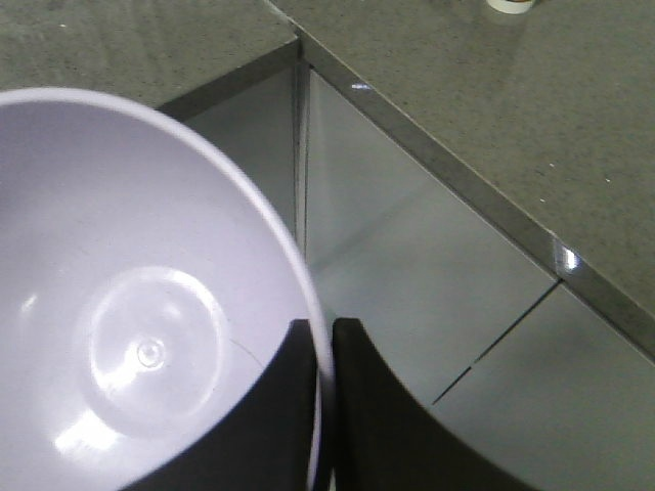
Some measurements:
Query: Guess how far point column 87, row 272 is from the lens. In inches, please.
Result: 6.7
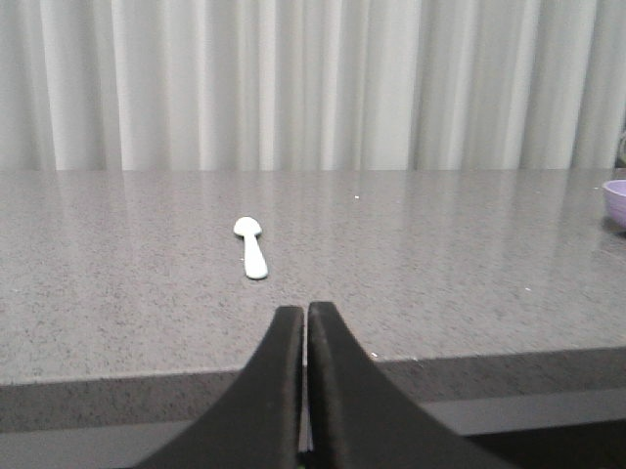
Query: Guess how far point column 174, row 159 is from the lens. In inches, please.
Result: 38.0
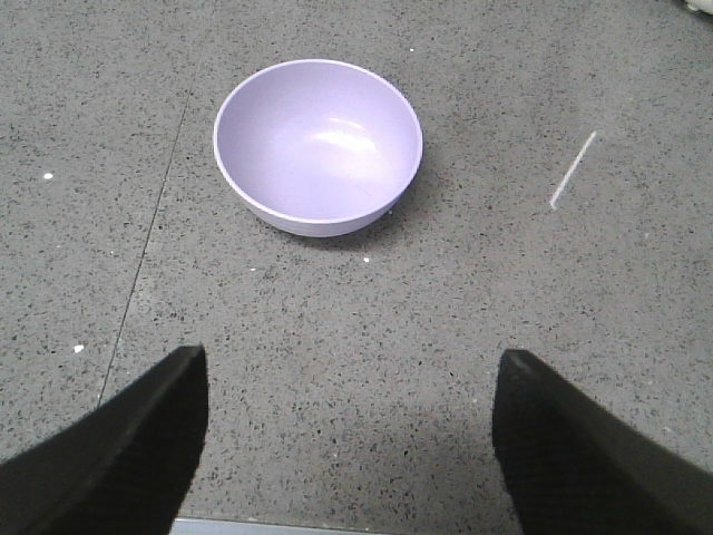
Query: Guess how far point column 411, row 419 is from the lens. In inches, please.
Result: 12.9
